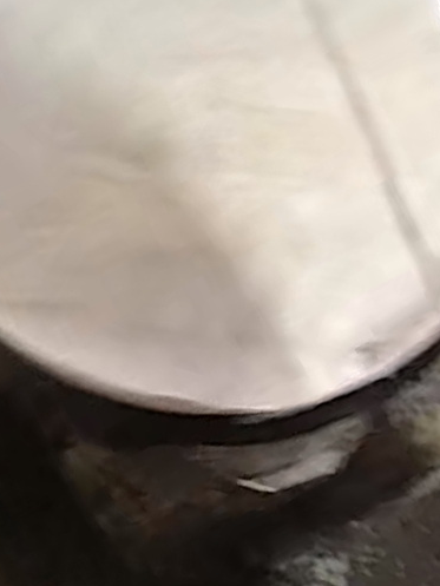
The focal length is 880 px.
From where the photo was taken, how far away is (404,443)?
0.930 meters

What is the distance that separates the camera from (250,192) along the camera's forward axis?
0.531 m

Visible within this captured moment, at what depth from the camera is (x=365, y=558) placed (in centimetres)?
120.8

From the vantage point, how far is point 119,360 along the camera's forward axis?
1.601 ft

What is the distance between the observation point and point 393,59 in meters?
0.558

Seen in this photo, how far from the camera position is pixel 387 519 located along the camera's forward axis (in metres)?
1.240

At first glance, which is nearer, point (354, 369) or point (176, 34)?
point (354, 369)

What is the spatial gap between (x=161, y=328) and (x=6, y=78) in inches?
7.37

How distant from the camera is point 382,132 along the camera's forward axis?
54.6cm

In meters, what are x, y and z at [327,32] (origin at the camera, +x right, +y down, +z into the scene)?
(0.069, -0.167, 0.574)

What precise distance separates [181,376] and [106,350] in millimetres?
44

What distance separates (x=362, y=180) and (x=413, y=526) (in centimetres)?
81.5

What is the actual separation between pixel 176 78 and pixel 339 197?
12.8 cm

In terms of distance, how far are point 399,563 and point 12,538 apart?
52.9 cm

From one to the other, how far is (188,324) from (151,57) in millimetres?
179

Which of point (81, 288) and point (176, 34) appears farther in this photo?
point (176, 34)

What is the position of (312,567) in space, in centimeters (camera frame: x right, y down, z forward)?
(12.8, 38.4, 120.6)

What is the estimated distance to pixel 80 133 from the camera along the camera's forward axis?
54.1 centimetres

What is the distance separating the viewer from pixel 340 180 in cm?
53.4

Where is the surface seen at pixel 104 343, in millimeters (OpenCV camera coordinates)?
(-65, 29, 492)

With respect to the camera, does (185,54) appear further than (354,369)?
Yes
